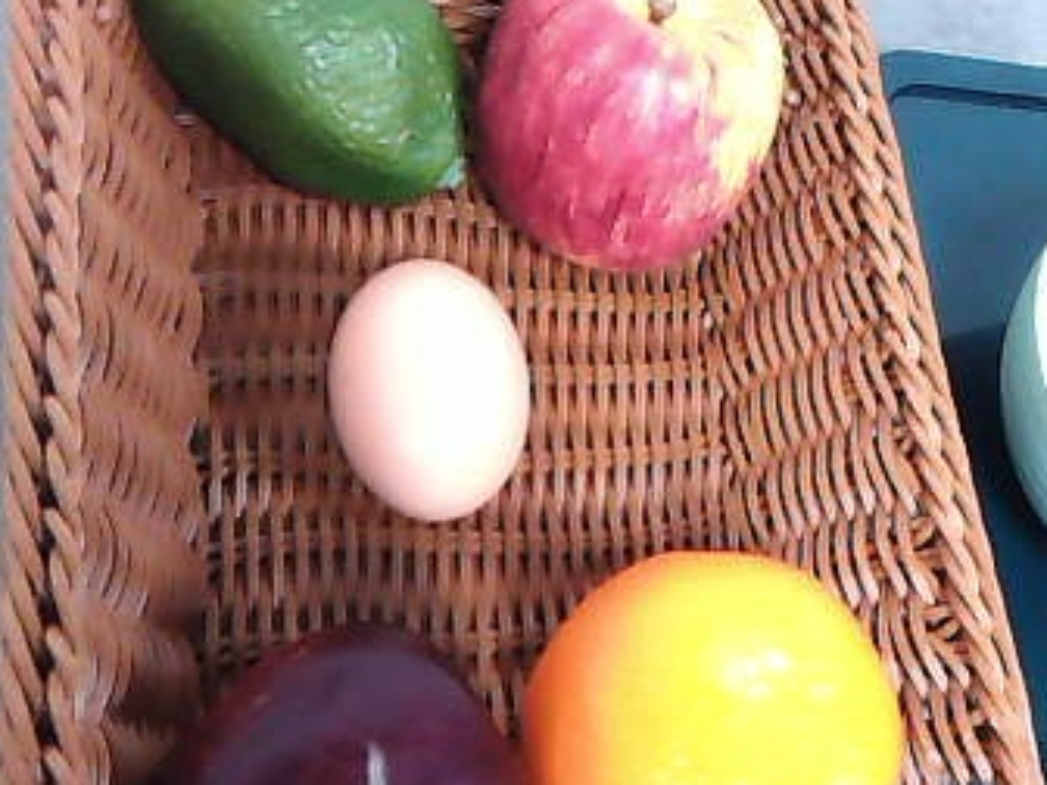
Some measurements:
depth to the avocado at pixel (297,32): 0.306m
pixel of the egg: (425,390)
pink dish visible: 0
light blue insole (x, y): no light blue insole visible
